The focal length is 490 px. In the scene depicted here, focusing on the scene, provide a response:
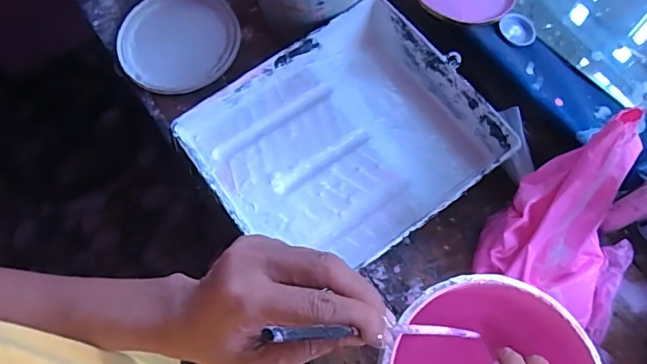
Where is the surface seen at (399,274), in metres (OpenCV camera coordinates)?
(0.096, 0.116, 0.611)

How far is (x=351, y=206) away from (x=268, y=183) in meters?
0.109

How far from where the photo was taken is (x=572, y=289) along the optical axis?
0.564 meters

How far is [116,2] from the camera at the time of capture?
2.506ft

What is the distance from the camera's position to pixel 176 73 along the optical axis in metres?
0.715

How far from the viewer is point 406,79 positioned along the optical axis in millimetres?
688

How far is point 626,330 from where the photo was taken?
566 millimetres

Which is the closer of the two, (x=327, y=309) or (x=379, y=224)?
(x=327, y=309)

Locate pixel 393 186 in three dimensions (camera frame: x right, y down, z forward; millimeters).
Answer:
(90, 6, 620)

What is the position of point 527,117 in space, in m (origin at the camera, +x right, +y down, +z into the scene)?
(0.264, -0.084, 0.621)

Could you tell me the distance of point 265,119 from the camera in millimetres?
650

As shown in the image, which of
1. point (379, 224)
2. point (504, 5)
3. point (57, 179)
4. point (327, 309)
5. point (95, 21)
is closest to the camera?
point (327, 309)

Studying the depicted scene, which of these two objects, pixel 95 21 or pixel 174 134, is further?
pixel 95 21

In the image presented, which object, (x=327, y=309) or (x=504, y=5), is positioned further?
(x=504, y=5)

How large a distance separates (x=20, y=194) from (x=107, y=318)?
136.2 cm

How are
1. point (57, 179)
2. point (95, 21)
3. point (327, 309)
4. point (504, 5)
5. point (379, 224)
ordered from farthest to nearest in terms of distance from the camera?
point (57, 179), point (95, 21), point (504, 5), point (379, 224), point (327, 309)

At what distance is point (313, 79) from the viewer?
68.7 cm

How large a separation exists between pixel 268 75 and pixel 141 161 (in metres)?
0.971

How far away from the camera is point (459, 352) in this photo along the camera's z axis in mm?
603

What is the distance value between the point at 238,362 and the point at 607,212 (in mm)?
461

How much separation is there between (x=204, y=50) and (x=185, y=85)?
0.063 metres

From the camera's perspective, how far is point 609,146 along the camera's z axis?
1.616 feet

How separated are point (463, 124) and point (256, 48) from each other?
1.063 feet
